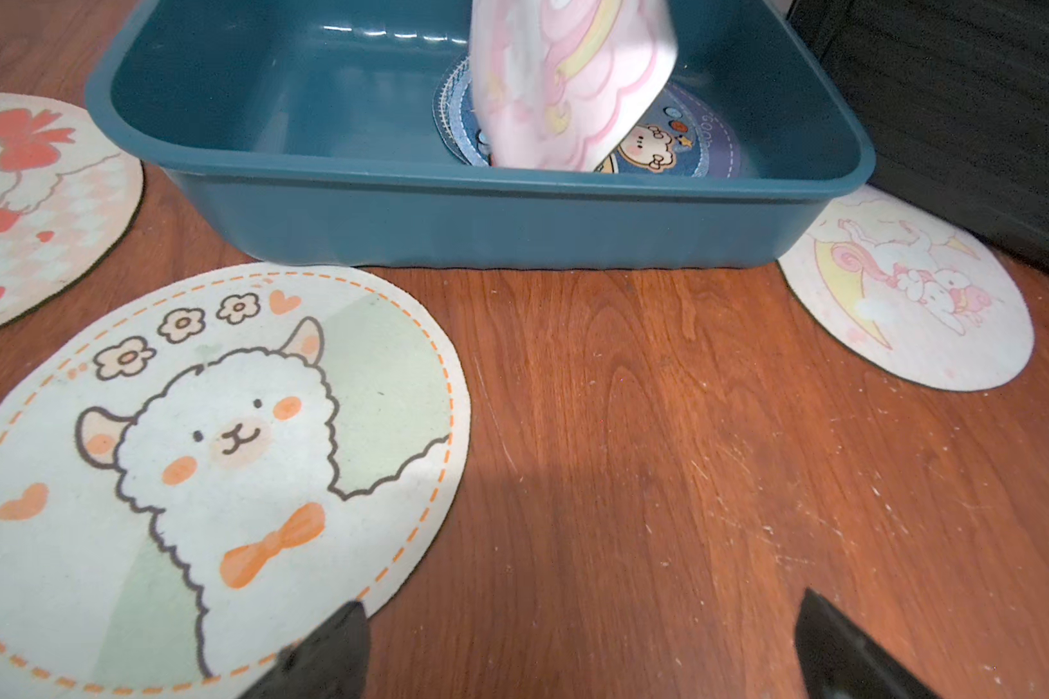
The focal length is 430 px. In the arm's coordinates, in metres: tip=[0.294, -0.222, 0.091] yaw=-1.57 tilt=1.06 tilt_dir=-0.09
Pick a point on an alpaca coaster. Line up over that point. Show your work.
Alpaca coaster: at (233, 449)
Spot straight below the gripper: (554, 633)
Offset right in the picture ≈ -0.131 m
Offset up in the picture ≈ 0.059 m
Picture right, in the arm's axes = (cos(yaw), sin(yaw)) = (cos(-1.57), sin(-1.57)) = (0.001, -1.000)
Picture up, in the arm's axes = (-sin(yaw), cos(yaw)) = (1.000, 0.001)
Move = offset right × picture right + offset up × picture up = -0.131 × (0.001, -1.000) + 0.059 × (1.000, 0.001) = (0.059, 0.131) m
Goal = tip + move = (0.294, -0.222) + (0.059, 0.131) = (0.353, -0.091) m
Distance to move = √(0.059² + 0.131²) = 0.144 m
Lined up already (within 0.02 m)? 0.144 ≥ 0.02, so no
